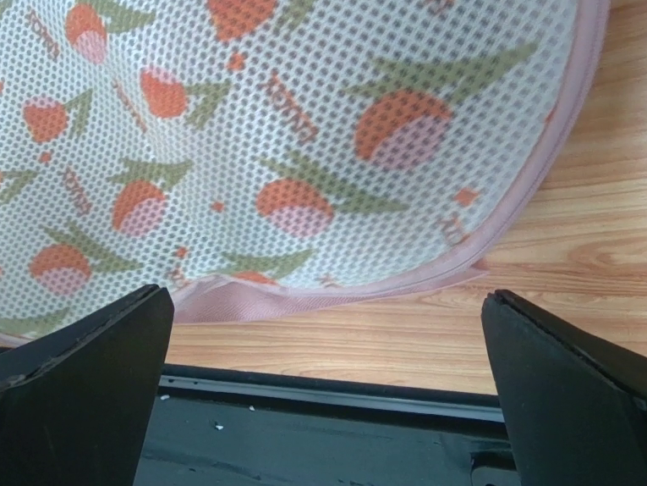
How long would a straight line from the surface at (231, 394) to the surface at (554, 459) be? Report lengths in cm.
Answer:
27.0 cm
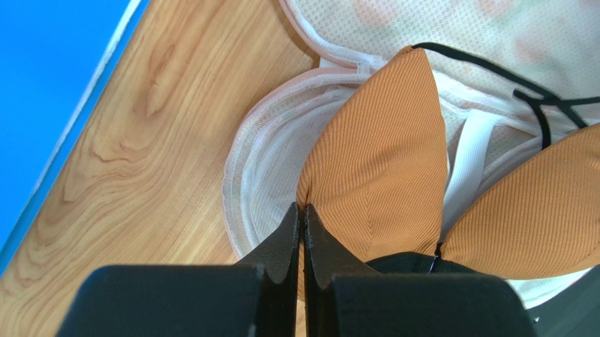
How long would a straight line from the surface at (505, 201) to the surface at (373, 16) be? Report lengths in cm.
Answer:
14.5 cm
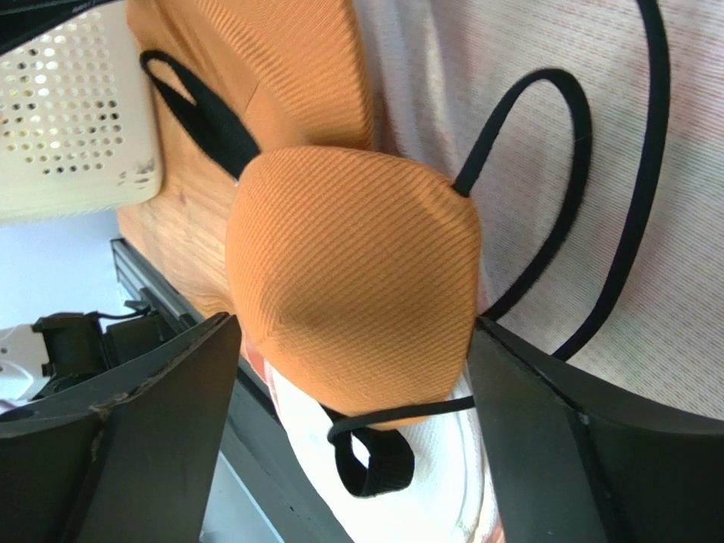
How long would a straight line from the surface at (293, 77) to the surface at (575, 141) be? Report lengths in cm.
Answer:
8.4 cm
